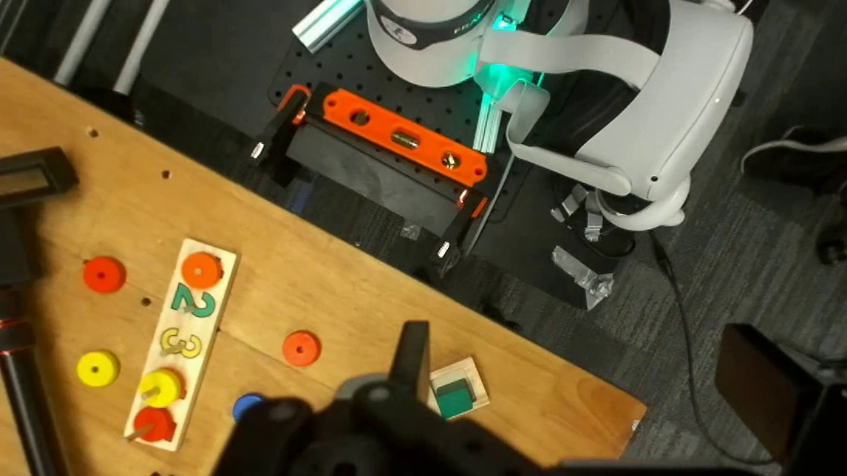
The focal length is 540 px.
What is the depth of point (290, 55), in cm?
60.3
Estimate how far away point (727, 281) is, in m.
1.48
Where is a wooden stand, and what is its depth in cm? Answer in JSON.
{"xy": [205, 324], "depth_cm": 54.6}
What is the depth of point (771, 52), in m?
1.45
